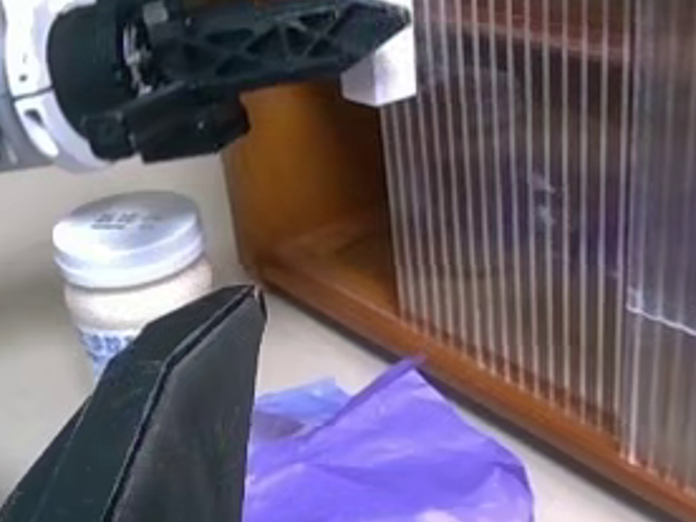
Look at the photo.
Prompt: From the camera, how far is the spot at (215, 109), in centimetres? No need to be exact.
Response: It's roughly 33 cm from the lens.

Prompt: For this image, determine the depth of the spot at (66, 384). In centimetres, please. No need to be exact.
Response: It's roughly 43 cm from the lens.

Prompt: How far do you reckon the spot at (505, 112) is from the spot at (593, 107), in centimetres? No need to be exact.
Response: approx 4 cm

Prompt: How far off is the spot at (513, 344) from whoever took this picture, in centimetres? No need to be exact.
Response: The spot at (513, 344) sits about 36 cm away.

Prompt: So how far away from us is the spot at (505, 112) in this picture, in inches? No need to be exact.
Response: 12 in from the camera.

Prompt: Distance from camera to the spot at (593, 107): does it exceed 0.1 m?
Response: Yes

